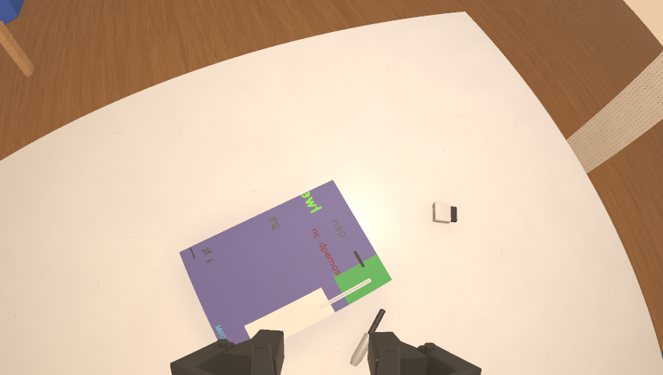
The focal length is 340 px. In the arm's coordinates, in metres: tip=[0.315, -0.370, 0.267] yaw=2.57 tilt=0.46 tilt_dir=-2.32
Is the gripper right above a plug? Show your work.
Plug: pixel (363, 341)
Where the gripper would land: (309, 332)
Error right in the picture ≈ 0.054 m
Error up in the picture ≈ -0.008 m
Picture right, in the arm's axes = (cos(yaw), sin(yaw)) = (cos(2.57), sin(2.57)) = (-0.841, 0.541)
Picture up, in the arm's axes = (-sin(yaw), cos(yaw)) = (-0.541, -0.841)
Move = error right * picture right + error up * picture up = 0.054 * (-0.841, 0.541) + (-0.008) * (-0.541, -0.841) = (-0.041, 0.036) m
Goal = tip + move = (0.315, -0.370) + (-0.041, 0.036) = (0.274, -0.334) m
Distance to move = sqrt((-0.041)^2 + 0.036^2) = 0.055 m
Lined up (within 0.02 m)? 0.055 >= 0.02, so no
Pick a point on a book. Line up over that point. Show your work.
Book: pixel (284, 267)
Where the gripper would land: (309, 332)
Error right in the picture ≈ -0.026 m
Error up in the picture ≈ 0.064 m
Picture right, in the arm's axes = (cos(yaw), sin(yaw)) = (cos(2.57), sin(2.57)) = (-0.841, 0.541)
Picture up, in the arm's axes = (-sin(yaw), cos(yaw)) = (-0.541, -0.841)
Move = error right * picture right + error up * picture up = -0.026 * (-0.841, 0.541) + 0.064 * (-0.541, -0.841) = (-0.013, -0.068) m
Goal = tip + move = (0.315, -0.370) + (-0.013, -0.068) = (0.302, -0.438) m
Distance to move = sqrt((-0.013)^2 + (-0.068)^2) = 0.069 m
Lined up before the move (within 0.02 m)? 0.069 >= 0.02, so no
